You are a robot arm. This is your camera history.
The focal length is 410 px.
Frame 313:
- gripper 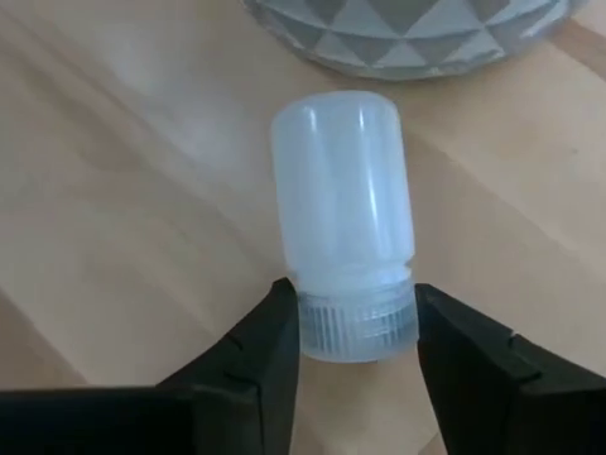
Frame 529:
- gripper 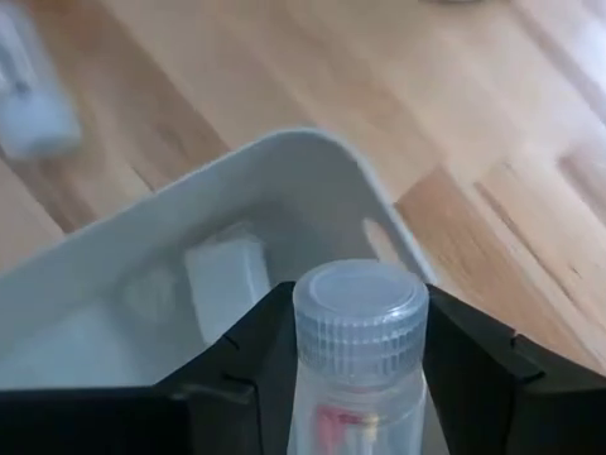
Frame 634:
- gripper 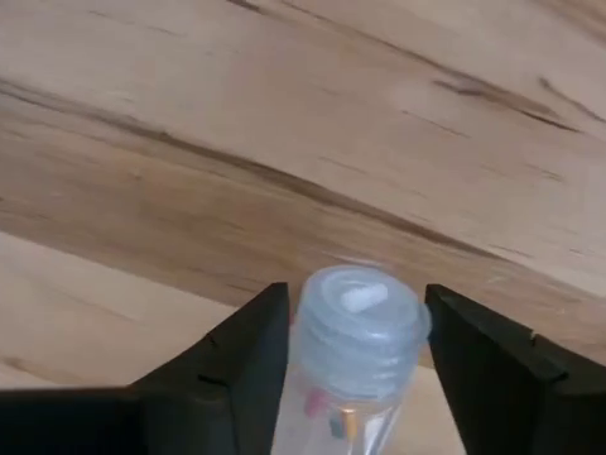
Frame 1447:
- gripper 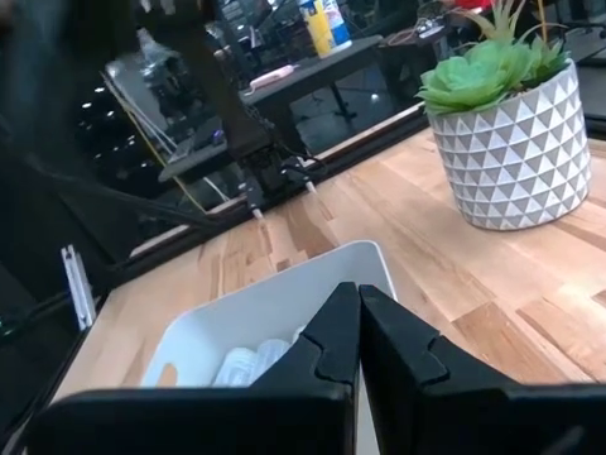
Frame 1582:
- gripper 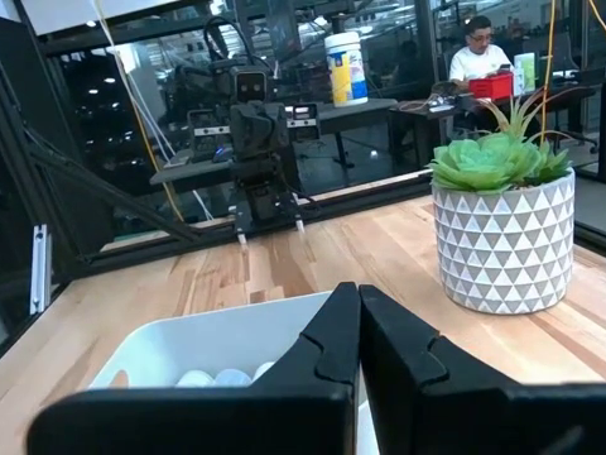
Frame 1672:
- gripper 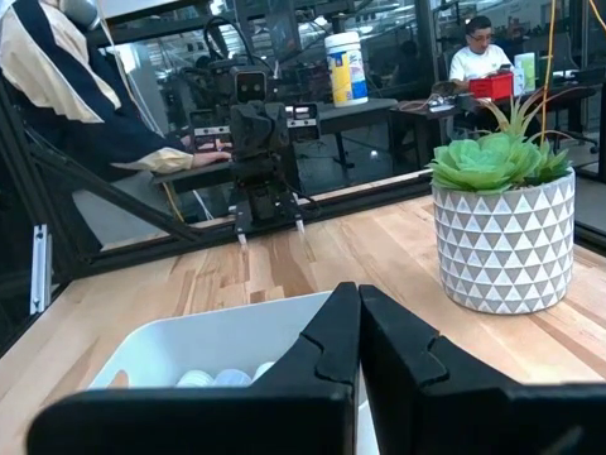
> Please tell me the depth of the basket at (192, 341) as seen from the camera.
approximately 36.3 centimetres
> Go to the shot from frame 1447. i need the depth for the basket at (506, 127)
approximately 33.5 centimetres
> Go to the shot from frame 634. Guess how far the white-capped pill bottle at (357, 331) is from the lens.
approximately 9.7 centimetres
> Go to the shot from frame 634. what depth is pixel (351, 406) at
approximately 10.9 centimetres
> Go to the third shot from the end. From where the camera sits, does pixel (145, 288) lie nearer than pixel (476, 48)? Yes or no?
no
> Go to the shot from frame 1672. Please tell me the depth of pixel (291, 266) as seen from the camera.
approximately 61.8 centimetres
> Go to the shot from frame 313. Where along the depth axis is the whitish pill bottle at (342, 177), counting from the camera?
approximately 9.6 centimetres
